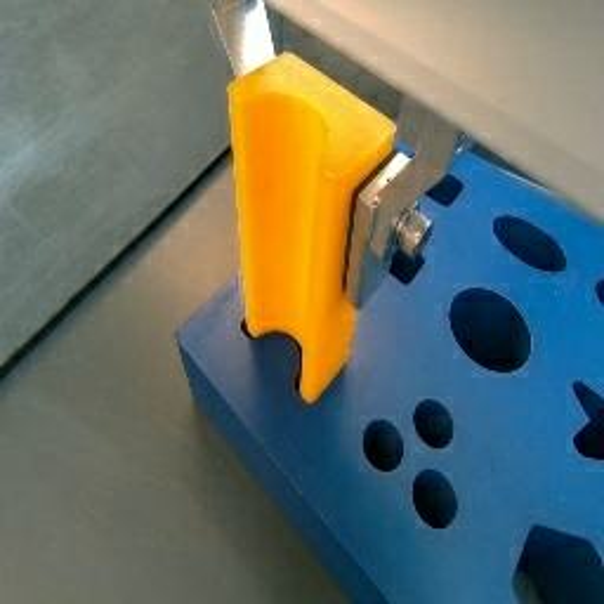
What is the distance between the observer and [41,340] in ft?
0.82

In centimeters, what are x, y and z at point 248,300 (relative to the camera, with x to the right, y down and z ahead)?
(-2.2, 0.0, 17.6)

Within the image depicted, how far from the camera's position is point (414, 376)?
18.4cm

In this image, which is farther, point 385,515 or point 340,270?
point 385,515

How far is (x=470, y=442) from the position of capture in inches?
6.62

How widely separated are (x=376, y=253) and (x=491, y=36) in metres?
0.06

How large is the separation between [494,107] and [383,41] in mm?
26

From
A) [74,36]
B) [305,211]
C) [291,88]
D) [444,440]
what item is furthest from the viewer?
[74,36]

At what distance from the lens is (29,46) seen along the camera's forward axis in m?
0.26

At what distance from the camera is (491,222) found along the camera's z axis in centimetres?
24.0

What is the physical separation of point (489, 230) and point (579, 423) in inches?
3.99

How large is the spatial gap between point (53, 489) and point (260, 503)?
11.6 centimetres

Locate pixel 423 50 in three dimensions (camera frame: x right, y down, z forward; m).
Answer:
(0.026, -0.038, 0.073)

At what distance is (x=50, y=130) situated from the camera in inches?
10.32

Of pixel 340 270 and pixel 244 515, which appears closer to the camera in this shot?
pixel 340 270

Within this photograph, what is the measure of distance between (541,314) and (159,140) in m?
0.29

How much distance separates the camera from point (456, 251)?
227 mm

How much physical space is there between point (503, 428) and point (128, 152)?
29.4cm

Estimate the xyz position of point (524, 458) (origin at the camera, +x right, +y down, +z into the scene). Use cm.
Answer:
(10.4, 5.3, 16.5)

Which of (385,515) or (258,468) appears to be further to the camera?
(258,468)

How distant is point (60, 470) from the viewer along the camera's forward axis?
208 mm

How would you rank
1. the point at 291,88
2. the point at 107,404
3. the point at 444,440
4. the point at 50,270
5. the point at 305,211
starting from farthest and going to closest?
1. the point at 50,270
2. the point at 107,404
3. the point at 444,440
4. the point at 305,211
5. the point at 291,88

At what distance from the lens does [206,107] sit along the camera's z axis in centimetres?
34.1
